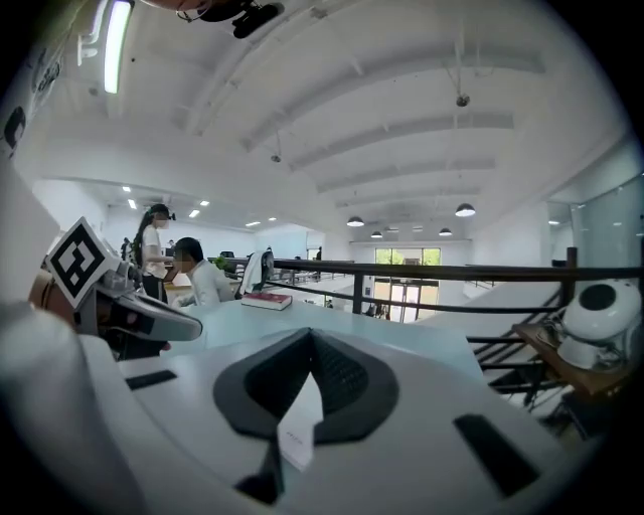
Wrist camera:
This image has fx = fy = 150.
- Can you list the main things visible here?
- There are two people, a pale table, a red and white book-like object, a dark railing, a black and white square marker, a rounded white device and hanging lamps.
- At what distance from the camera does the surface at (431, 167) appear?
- approximately 3.42 m
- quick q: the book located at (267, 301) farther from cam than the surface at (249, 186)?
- no
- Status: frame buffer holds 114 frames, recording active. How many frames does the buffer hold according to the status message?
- 114 frames
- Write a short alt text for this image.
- Fisheye view from a gripper in a large white room, with two people near a table and a dark railing beyond.
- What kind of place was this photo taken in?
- It is a bright indoor space with white walls and a high white ceiling, seen from beside a railing on an upper level.
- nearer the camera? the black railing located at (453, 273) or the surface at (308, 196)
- the black railing located at (453, 273)
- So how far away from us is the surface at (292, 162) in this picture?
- approximately 4.04 m
